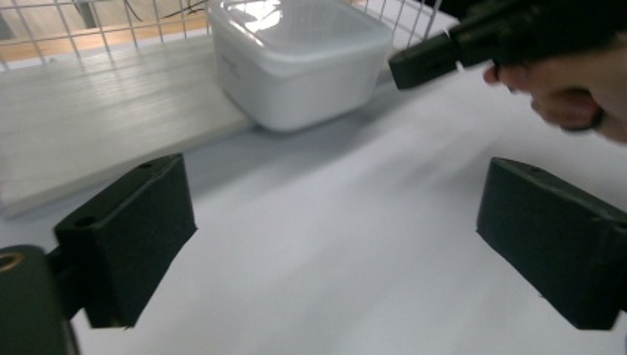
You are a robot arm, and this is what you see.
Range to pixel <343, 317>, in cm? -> Its depth is about 17.1 centimetres.
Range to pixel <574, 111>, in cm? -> Its depth is about 21.1 centimetres.
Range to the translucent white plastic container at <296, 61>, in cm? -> Its depth is about 20.6 centimetres.
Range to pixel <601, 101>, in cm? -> Its depth is about 19.4 centimetres.
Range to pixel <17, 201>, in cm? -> Its depth is about 18.0 centimetres.
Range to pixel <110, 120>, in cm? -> Its depth is about 23.5 centimetres.
